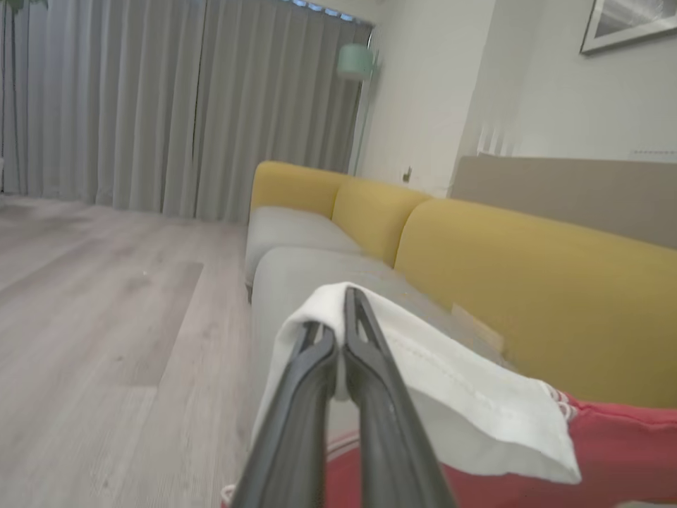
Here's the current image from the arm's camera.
farther from camera: the spot at pixel <142, 106> or the spot at pixel <435, 275>? Tell me briefly.
The spot at pixel <142, 106>.
Range to the spot at pixel <657, 362>, in metres? Tell me briefly.
0.56 m.
i need the depth for the spot at pixel <666, 307>
Report lengths in metres. Tell me briefly.
It's roughly 0.57 m from the lens.
Checking: how far is the spot at pixel <659, 195> from my camera right now, in metres? Tell me briefly.
Depth: 0.86 m.
Please identify which of the spot at pixel <360, 101> and the spot at pixel <411, 215> is nearest the camera. Tell me briefly.
The spot at pixel <411, 215>, it seems.
